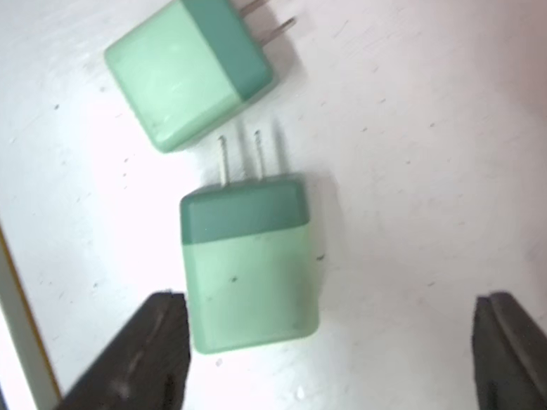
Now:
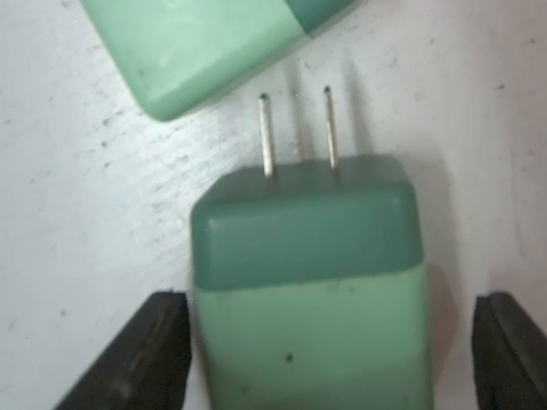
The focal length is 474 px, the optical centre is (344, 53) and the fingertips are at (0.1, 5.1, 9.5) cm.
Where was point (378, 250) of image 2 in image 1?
[284, 216]
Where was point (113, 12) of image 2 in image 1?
[139, 93]
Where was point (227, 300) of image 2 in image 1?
[200, 248]
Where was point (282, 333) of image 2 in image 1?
[230, 265]
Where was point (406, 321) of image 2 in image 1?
[299, 255]
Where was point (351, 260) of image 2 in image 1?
[268, 222]
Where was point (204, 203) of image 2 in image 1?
[187, 197]
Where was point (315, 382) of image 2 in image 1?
[248, 292]
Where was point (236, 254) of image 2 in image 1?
[205, 222]
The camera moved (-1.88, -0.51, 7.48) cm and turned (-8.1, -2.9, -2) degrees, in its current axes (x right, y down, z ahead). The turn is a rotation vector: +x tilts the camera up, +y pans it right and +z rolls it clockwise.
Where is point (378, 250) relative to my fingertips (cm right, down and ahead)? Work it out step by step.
Match in image 1: (284, 216)
Lens distortion: small
With the camera's turn undone = (284, 216) rotated by (8.1, 2.9, 2) degrees = (306, 142)
Parallax in y = 142 − 250 = -108 px
Pixels from centre = 142 − 53 = 89 px
Depth = (focal length × move down − pixels from centre × move ahead) ÷ parallax = (474 × (-0.51) − 89 × 7.48) ÷ (-108) = (-241.74 − 665.72) ÷ (-108) = -907.46 ÷ (-108) = 8.4 cm
Right of the camera ≈ 0.6 cm
Down from the camera ≈ 3.3 cm
Offset = (right, down, depth) − fingertips = (0.6, 3.3, 8.4) − (0.1, 5.1, 9.5) = (0.5, -1.8, -1.1) cm
If I closed now, would that point be between the fingertips? no
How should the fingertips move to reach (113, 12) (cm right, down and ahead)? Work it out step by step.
Match in image 1: (139, 93)
Lens distortion: small
With the camera's turn undone = (139, 93) rotated by (8.1, 2.9, 2) degrees = (167, 19)
Parallax in x = 167 − 113 = 54 px
Pixels from centre = 167 − 344 = -177 px
Depth = (focal length × move right − pixels from centre × move ahead) ÷ parallax = (474 × (-1.88) − (-177) × 7.48) ÷ 54 = (-891.12 − (-1323.96)) ÷ 54 = 432.84 ÷ 54 = 8.0 cm
Right of the camera = (x − centre x) × depth ÷ focal length = (113 − 344) × 8.0 ÷ 474 = -3.9 cm
Down from the camera = (y − centre y) × depth ÷ focal length = (12 − 53) × 8.0 ÷ 474 = -0.7 cm
Offset = (right, down, depth) − fingertips = (-3.9, -0.7, 8.0) − (0.1, 5.1, 9.5) = (-4.0, -5.8, -1.5) cm
If I closed now, would that point be between the fingertips? no
